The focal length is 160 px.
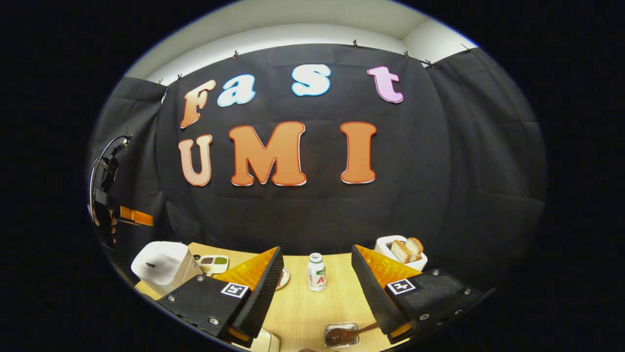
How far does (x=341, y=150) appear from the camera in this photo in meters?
0.683

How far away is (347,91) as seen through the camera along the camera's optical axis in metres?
0.637

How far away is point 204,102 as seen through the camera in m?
0.637

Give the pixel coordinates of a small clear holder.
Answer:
(353, 326)

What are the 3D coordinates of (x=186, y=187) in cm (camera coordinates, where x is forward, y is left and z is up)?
(73.7, 78.3, -5.4)

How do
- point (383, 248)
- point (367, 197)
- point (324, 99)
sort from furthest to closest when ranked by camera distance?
point (367, 197) > point (324, 99) > point (383, 248)

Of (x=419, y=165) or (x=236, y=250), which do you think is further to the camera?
(x=236, y=250)

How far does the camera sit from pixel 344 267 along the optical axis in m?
0.549

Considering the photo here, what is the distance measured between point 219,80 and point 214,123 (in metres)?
0.343

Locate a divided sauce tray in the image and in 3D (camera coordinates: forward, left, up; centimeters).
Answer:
(215, 263), at (52.5, 45.8, -44.0)

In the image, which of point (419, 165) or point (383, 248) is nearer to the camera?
point (383, 248)

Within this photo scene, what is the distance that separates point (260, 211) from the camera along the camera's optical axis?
0.720 meters

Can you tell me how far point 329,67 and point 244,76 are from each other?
0.466m

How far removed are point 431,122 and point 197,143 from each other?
1.316 metres

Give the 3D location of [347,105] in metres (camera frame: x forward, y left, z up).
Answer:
(0.649, -0.162, 0.396)

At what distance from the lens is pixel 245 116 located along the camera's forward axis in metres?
0.641

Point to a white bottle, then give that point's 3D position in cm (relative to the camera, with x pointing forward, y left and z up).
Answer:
(316,272), at (38.7, -1.0, -30.8)

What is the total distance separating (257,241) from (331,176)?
0.559 meters

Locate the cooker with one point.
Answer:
[163,266]

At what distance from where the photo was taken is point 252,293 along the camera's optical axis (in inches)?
2.55

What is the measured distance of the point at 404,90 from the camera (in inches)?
25.36
